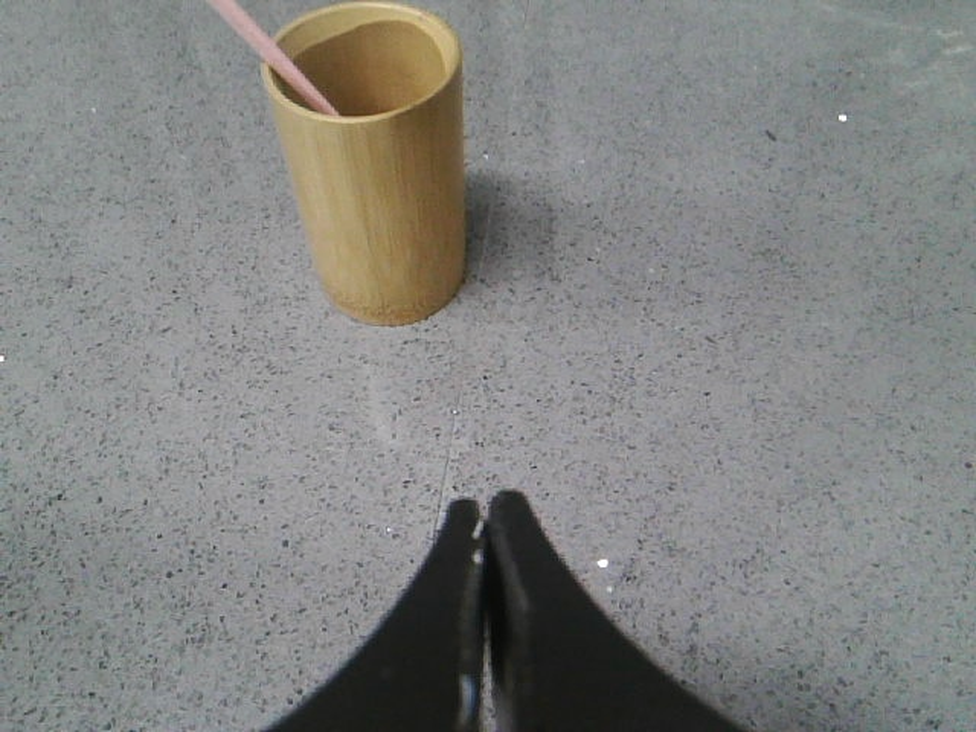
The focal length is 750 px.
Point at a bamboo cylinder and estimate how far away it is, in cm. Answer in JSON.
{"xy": [374, 168], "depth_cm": 30.0}
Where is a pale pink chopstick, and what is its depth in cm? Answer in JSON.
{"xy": [272, 55], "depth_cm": 29.6}
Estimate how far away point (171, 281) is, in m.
0.401
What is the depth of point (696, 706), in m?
0.063
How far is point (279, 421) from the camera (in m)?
0.352
